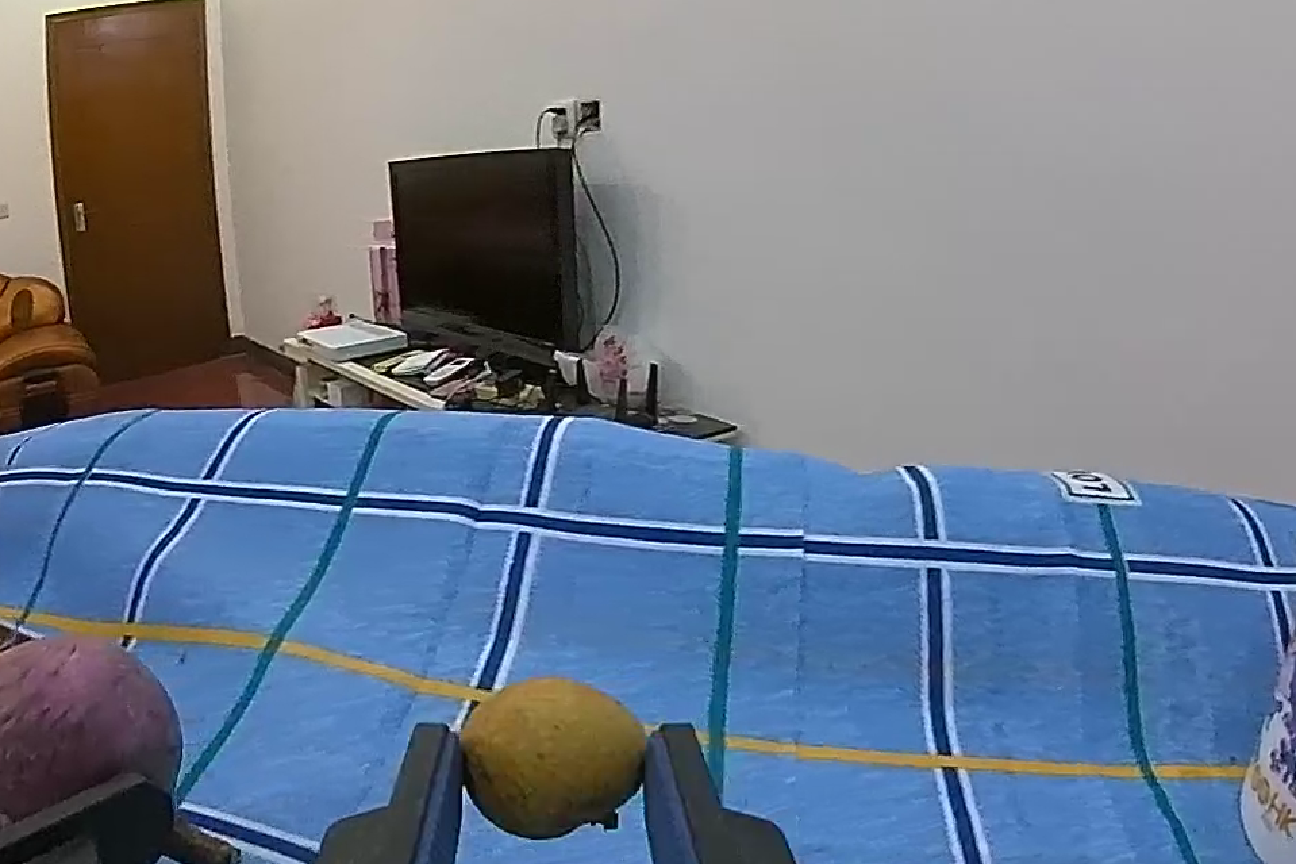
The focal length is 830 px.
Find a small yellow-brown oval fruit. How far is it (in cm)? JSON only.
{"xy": [547, 748], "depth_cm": 11.9}
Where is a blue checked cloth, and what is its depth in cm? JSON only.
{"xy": [938, 680], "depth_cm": 26.0}
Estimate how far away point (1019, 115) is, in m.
0.945
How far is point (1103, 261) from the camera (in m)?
0.918
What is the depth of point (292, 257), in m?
3.335
